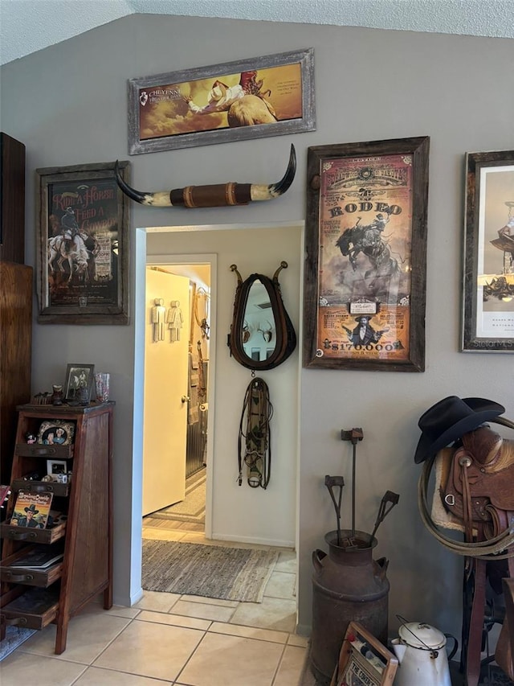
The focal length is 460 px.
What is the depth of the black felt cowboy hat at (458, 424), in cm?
185.7
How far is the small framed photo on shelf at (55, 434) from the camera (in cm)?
227.3
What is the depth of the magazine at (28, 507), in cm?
218.6
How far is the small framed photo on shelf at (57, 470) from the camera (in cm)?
233.2
